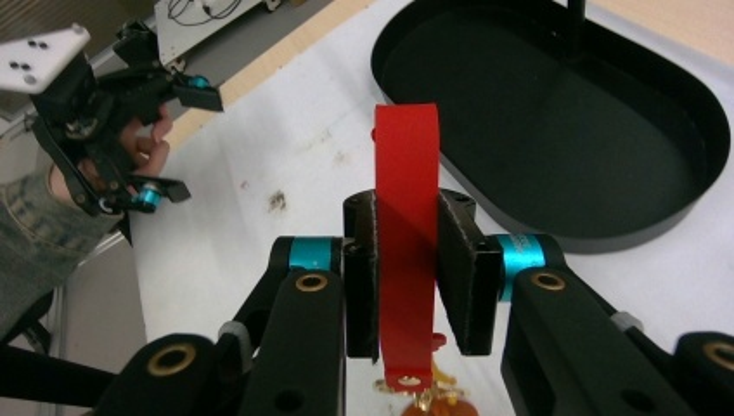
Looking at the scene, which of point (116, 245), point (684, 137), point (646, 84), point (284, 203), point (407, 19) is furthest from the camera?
point (116, 245)

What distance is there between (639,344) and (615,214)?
215 millimetres

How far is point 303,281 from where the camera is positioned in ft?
0.228

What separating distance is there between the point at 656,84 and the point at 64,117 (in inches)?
17.24

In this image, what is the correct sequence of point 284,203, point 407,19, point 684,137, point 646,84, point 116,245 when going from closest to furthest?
point 684,137 < point 646,84 < point 284,203 < point 407,19 < point 116,245

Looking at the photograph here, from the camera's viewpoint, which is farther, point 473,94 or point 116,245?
point 116,245

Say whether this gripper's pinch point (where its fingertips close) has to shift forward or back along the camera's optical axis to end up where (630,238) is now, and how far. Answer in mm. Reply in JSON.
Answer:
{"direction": "forward", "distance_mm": 103}

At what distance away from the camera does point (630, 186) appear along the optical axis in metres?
0.247

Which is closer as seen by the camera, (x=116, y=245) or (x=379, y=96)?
(x=379, y=96)

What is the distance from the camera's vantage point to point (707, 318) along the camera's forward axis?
0.206 metres

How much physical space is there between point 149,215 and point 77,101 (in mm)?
163

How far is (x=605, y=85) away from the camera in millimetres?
286

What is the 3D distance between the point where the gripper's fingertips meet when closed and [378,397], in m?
0.182

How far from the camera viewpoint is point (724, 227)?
22.2cm

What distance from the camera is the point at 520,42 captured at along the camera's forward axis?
13.28 inches

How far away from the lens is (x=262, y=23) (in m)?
1.837

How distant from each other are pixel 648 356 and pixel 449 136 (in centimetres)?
27.6

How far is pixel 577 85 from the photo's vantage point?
29.6 centimetres

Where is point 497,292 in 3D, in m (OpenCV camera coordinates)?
(0.027, 0.017, 0.076)

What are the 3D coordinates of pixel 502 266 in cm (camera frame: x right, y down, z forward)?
(2.8, 1.2, 7.7)

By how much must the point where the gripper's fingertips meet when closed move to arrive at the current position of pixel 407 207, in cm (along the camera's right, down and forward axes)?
(0.1, -0.7, -1.7)

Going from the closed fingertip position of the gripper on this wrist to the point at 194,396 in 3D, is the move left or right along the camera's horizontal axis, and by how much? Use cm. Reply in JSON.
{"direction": "left", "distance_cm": 3.1}

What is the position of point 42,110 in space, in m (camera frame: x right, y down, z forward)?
(-0.244, -0.073, 0.281)

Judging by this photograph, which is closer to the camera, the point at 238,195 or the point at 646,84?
the point at 646,84

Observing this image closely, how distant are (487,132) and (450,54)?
4.08 inches

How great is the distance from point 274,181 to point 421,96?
0.165m

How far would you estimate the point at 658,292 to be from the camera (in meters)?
0.219
